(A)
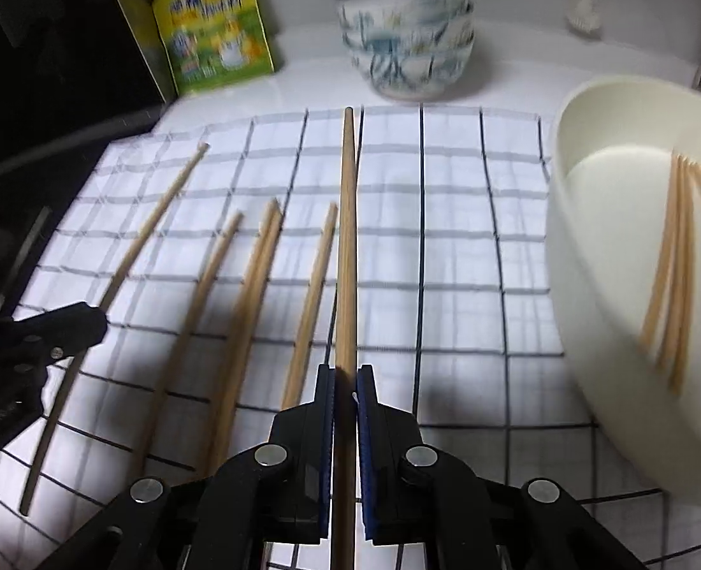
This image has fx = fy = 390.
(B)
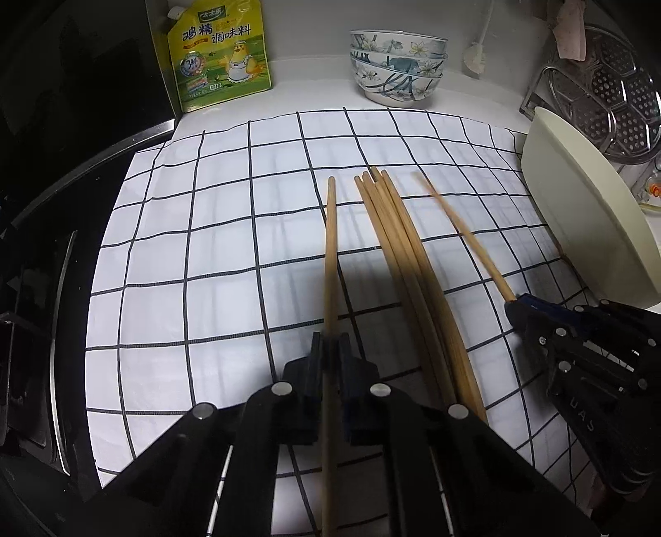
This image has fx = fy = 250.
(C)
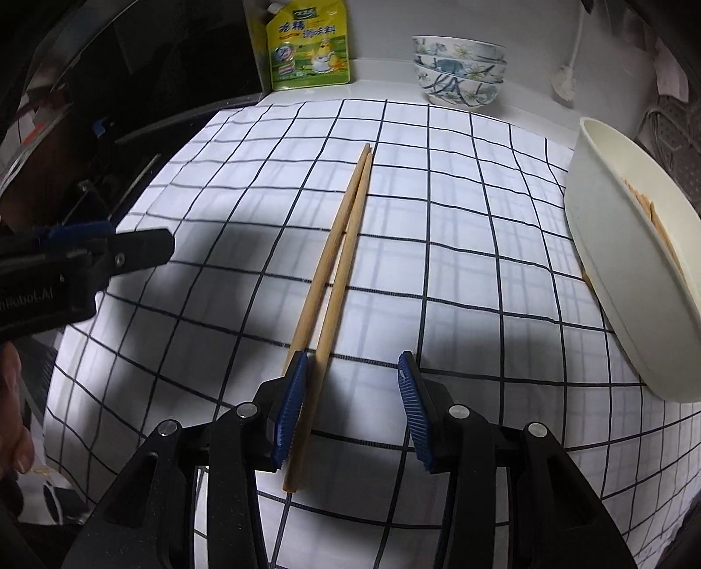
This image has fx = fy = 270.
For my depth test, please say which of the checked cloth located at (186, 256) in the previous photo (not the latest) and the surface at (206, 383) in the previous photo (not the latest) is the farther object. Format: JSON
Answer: {"estimate": "checked cloth located at (186, 256) in the previous photo (not the latest)"}
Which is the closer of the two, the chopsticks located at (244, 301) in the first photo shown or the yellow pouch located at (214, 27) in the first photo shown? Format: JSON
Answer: {"estimate": "chopsticks"}
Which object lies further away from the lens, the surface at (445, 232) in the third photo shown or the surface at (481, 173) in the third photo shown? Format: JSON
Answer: {"estimate": "surface at (481, 173) in the third photo shown"}
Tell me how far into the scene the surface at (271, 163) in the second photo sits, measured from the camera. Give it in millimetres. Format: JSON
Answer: {"estimate_mm": 183}
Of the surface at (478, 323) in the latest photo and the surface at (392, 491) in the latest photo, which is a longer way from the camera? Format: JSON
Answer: {"estimate": "surface at (478, 323) in the latest photo"}
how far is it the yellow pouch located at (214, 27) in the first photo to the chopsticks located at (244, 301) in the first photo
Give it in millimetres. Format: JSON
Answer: {"estimate_mm": 333}
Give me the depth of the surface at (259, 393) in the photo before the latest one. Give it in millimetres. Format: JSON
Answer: {"estimate_mm": 73}
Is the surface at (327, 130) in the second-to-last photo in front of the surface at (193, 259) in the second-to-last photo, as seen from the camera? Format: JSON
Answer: {"estimate": false}
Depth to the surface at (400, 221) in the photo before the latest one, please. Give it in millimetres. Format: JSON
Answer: {"estimate_mm": 164}
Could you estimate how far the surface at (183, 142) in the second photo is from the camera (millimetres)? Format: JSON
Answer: {"estimate_mm": 187}
